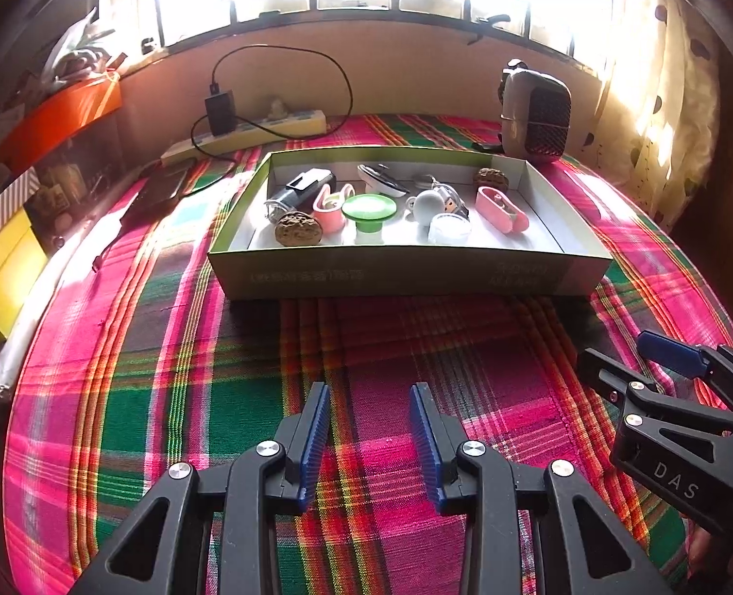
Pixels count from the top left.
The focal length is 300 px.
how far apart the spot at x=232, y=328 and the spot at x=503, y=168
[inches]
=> around 10.5 inches
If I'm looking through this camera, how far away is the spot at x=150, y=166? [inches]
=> around 14.4 inches
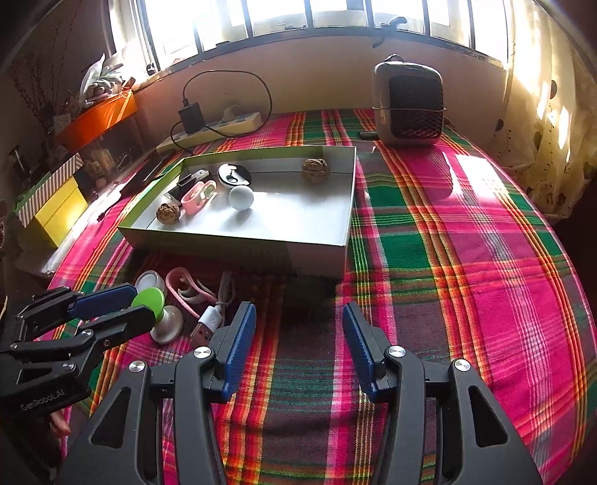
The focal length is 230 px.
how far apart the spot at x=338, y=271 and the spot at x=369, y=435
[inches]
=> around 4.3 inches
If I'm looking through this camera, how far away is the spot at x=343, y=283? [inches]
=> around 6.3 inches
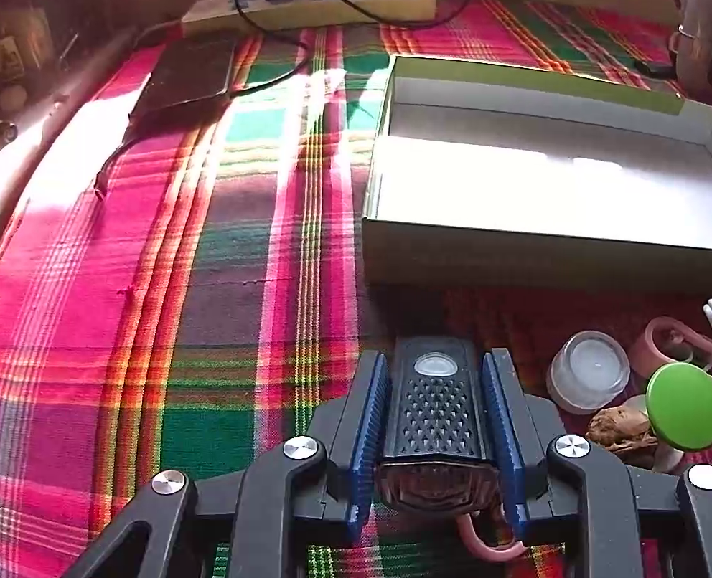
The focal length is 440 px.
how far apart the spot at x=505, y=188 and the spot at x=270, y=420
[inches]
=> around 6.3 inches
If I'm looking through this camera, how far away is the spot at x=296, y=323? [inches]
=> around 6.9 inches
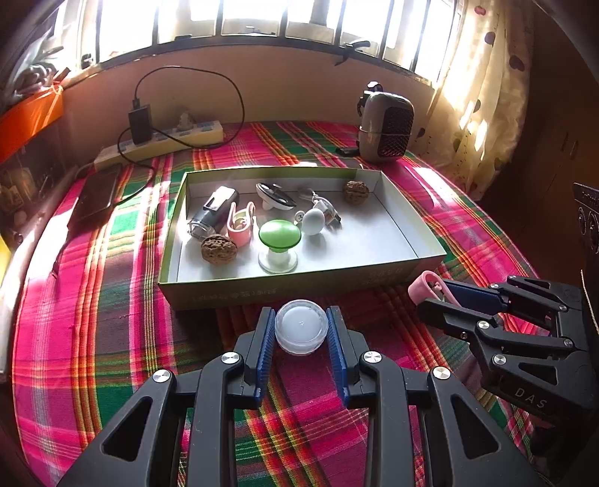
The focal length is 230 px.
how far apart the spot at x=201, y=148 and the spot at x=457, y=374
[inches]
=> around 18.2 inches
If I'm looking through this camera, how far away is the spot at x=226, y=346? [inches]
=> around 5.7 inches
